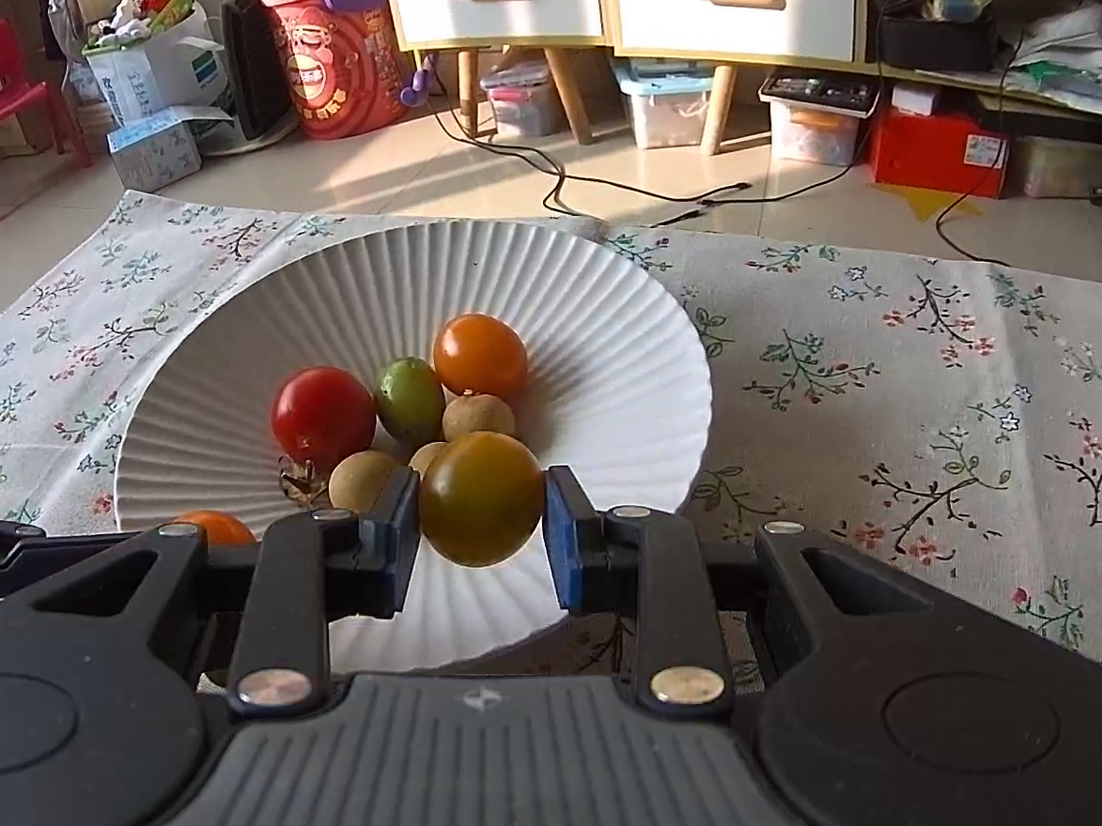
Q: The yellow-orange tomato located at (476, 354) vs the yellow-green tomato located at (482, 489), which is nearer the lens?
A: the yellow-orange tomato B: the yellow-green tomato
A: B
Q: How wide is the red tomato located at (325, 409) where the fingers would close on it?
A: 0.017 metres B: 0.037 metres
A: B
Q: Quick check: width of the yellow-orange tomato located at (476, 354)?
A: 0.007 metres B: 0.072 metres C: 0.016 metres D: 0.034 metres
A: D
